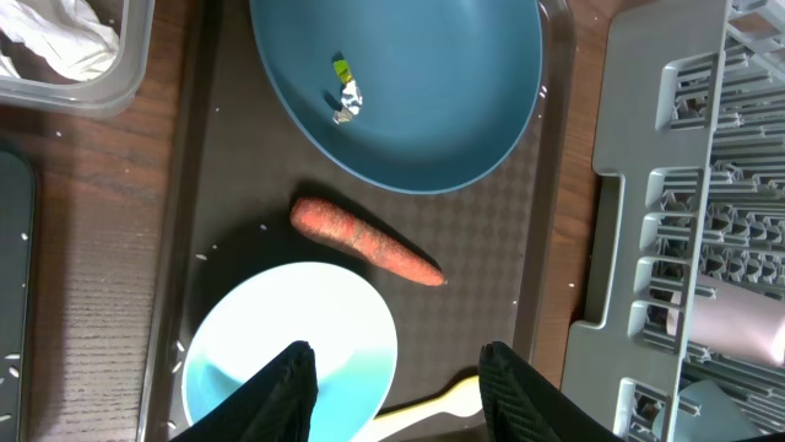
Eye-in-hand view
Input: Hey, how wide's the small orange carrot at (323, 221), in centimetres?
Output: Maybe 2.0 cm.
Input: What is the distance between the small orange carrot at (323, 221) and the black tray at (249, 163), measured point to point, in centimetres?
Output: That's roughly 5.8 cm.
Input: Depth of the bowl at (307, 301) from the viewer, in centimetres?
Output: Roughly 25.6 cm from the viewpoint.
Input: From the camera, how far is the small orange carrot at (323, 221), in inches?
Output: 9.6 in from the camera.
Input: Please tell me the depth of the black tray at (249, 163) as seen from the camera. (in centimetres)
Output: I'd say 24.4 cm.
